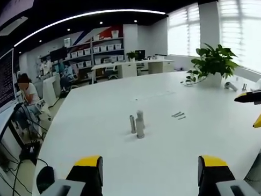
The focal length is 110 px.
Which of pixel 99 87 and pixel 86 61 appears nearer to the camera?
pixel 99 87

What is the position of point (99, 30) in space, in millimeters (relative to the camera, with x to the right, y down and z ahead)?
(-1611, -3279, 4688)

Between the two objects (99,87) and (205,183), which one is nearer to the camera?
(205,183)

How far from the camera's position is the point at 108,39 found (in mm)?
4663

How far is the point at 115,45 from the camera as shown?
4856mm

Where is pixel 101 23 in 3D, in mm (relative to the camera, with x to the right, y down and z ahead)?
(-1533, -3600, 4568)

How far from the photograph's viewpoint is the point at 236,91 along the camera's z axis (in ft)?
2.008

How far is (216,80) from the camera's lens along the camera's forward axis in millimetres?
718

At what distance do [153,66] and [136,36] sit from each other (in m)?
2.245

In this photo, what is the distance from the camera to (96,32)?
15.430 feet

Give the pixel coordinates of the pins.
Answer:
(136, 123)

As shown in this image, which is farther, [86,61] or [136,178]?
[86,61]

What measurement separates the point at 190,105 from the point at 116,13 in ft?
17.299

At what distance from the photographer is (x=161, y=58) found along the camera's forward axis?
3.648 meters

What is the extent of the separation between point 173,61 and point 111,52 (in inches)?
115.86

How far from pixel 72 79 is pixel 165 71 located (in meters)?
3.418

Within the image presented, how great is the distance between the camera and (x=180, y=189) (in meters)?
0.163

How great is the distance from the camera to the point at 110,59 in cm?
492.8
